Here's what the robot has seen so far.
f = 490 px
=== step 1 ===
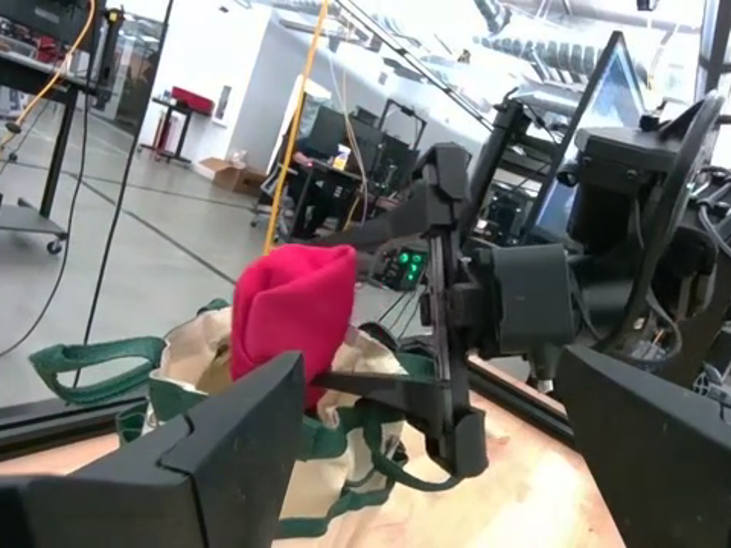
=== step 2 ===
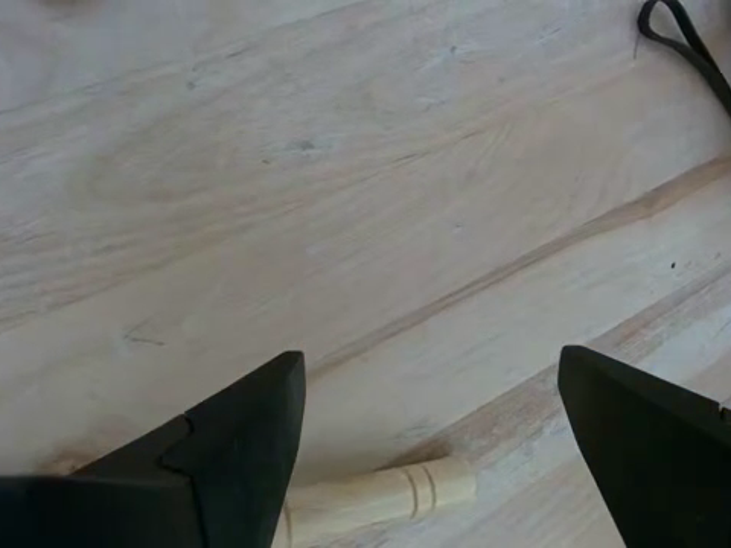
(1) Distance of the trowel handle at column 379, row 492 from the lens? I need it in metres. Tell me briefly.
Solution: Around 0.16 meters.
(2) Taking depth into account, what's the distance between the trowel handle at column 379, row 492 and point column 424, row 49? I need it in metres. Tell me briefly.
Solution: Roughly 0.14 meters.
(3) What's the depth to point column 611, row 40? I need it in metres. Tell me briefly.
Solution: Maybe 0.17 meters.
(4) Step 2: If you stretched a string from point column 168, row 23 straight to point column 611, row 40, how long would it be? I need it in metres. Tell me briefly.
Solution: About 0.15 meters apart.
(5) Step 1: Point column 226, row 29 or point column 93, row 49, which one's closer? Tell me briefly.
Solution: Point column 93, row 49.
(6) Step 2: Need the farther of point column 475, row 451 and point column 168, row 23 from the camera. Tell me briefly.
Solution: I think point column 475, row 451.
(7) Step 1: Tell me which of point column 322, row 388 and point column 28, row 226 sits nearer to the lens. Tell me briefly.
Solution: It looks like point column 322, row 388 is nearer.
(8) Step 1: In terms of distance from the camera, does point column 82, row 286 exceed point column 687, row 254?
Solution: yes
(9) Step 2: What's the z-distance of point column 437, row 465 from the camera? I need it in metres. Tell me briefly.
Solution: About 0.17 meters from the camera.
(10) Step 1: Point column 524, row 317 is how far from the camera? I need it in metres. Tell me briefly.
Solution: Maybe 0.24 meters.
